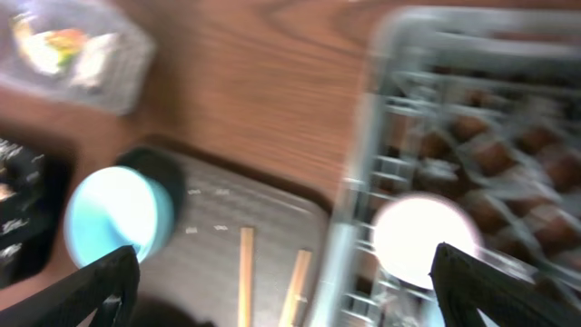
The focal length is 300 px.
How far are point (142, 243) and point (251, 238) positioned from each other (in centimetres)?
14.4

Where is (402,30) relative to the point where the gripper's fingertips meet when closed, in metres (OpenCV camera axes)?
(0.087, -0.134, 0.127)

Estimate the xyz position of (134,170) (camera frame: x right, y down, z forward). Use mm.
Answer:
(-197, 11, 378)

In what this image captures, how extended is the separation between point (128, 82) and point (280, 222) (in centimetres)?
26.3

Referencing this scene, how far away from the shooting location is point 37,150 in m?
0.438

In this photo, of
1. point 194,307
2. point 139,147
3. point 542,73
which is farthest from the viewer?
point 139,147

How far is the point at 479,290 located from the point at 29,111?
1.970 feet

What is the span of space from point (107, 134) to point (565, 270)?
1.695ft

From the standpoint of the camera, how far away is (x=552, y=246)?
24.4cm

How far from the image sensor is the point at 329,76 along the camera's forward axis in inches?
12.70

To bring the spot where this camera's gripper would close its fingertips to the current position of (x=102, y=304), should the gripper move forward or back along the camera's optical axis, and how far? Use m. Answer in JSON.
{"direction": "back", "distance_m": 0.024}

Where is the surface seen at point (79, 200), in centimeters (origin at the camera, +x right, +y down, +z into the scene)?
(-24.4, 4.5, 34.2)

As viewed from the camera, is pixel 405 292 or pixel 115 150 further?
pixel 115 150

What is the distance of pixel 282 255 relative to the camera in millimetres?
309

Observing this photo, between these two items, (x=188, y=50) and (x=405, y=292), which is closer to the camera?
(x=405, y=292)

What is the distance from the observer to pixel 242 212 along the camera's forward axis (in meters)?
0.328

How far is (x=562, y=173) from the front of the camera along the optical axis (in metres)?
0.248

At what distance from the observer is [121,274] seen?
0.256ft

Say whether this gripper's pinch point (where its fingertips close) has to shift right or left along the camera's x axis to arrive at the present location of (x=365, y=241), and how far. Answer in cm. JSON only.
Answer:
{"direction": "right", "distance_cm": 7.4}

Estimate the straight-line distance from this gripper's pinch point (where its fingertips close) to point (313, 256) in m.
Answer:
0.215

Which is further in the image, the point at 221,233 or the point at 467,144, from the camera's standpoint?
the point at 221,233

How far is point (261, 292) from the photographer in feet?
1.019

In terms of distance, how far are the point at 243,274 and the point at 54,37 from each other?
0.417 meters

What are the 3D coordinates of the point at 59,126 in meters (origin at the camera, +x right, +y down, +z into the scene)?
(-0.338, -0.052, 0.431)

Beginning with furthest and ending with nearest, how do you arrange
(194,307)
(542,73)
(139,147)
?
(139,147) > (194,307) > (542,73)

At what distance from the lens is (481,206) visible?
263 mm

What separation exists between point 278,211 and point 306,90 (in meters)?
0.137
